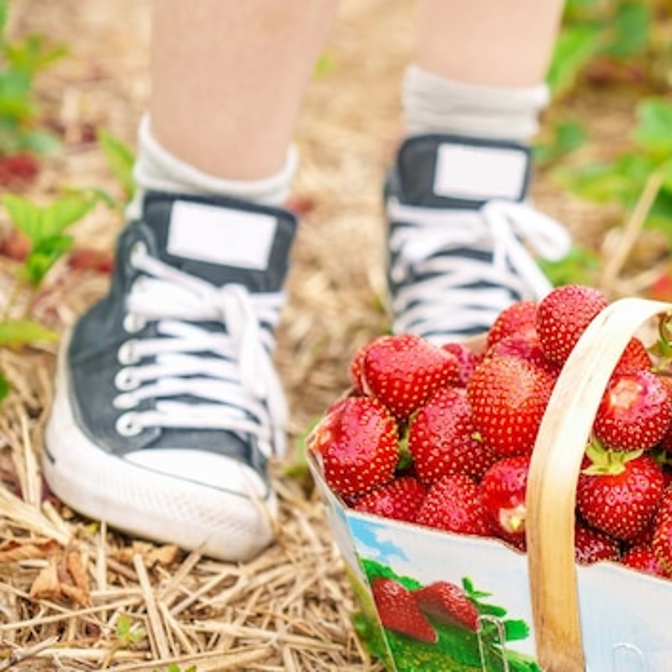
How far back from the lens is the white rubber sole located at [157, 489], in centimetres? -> 79.8 cm.
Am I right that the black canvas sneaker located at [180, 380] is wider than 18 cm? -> No
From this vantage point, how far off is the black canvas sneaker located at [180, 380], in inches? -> 32.6 in or so.
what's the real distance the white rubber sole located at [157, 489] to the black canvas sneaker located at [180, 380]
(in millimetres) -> Approximately 53 mm.
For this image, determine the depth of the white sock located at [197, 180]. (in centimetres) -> Around 81.8 cm.
